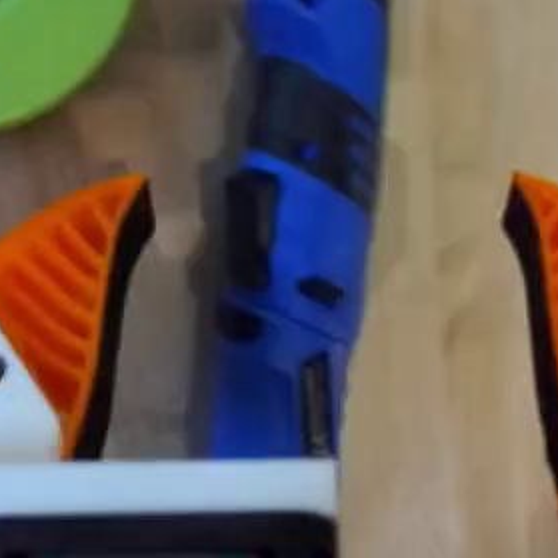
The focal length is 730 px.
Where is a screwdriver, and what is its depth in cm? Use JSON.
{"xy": [299, 219], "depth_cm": 21.1}
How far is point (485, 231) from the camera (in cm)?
31.8
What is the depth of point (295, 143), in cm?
20.8
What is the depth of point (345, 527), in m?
0.33
